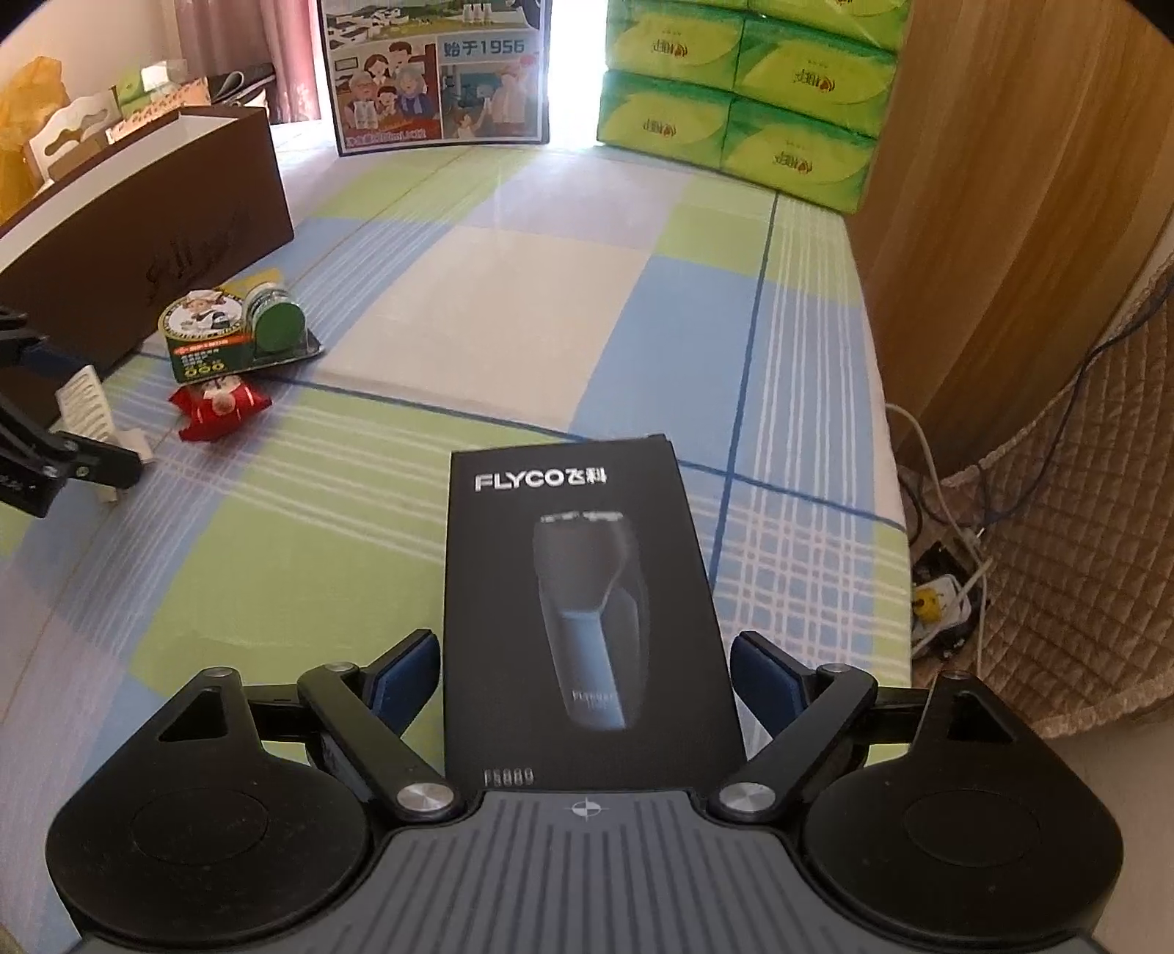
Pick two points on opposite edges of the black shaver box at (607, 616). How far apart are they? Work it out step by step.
Real size ~ 6.2 cm
Edges: (444, 620), (714, 614)
Size in the image = sqrt((714 - 444)**2 + (620 - 614)**2) = 270 px
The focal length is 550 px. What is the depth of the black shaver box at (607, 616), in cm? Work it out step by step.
Distance = focal length * real size / size in the image = 550 * 6.2 / 270 = 12.6 cm
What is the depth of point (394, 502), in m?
0.23
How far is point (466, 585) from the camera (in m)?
0.13
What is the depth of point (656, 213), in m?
0.38
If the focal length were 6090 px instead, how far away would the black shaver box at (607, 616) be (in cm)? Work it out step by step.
Distance = focal length * real size / size in the image = 6090 * 6.2 / 270 = 139.8 cm
